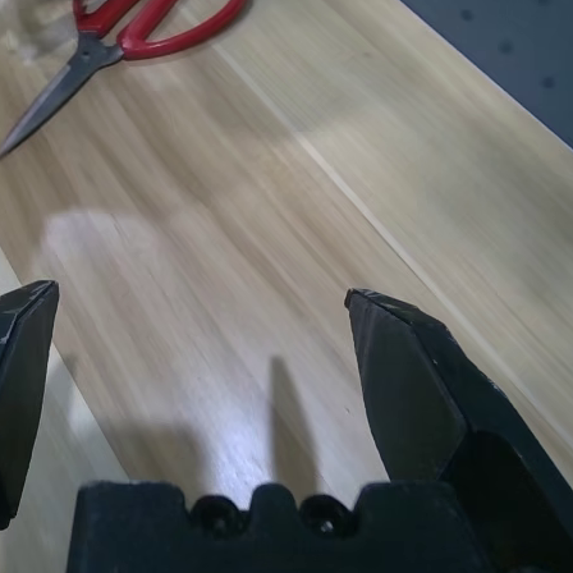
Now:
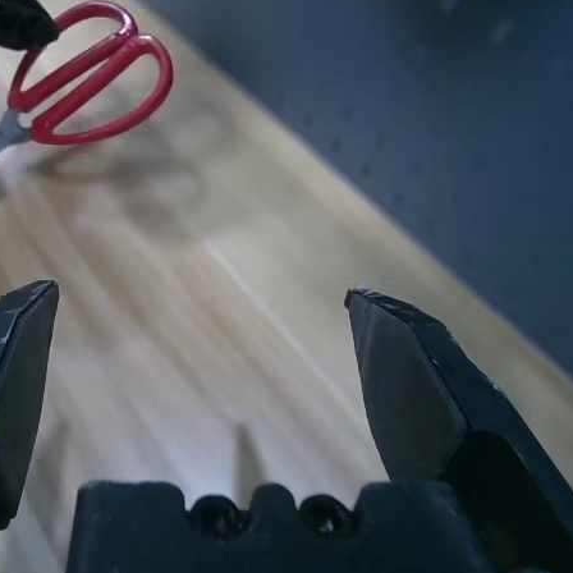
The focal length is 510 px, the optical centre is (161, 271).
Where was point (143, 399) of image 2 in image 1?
[233, 321]
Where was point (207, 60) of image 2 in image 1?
out of view
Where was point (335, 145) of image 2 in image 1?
[467, 14]
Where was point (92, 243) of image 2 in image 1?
[165, 138]
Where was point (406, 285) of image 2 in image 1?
[550, 193]
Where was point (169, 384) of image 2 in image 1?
[262, 304]
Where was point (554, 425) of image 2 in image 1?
out of view
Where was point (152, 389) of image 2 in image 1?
[243, 310]
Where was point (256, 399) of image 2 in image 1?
hidden
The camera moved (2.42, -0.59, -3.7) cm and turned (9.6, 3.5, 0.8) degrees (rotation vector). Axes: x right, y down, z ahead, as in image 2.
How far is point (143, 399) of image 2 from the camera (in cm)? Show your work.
Same point in image 1: (233, 321)
Lens distortion: small
With the camera's turn undone = (233, 321) rotated by (-9.6, -3.5, -0.8) degrees = (204, 408)
Parallax in x = 204 - 143 = 61 px
Pixels from centre = 204 - 161 = 43 px
Depth = (focal length * move right - pixels from centre * move ahead) / parallax = (510 * 2.42 - 43 * (-3.7)) / 61 = (1234.2 - (-159.1)) / 61 = 1393.3 / 61 = 22.8 cm
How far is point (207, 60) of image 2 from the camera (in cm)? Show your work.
Same point in image 1: out of view, so can't triangulate
Estimated depth ~ 36.3 cm
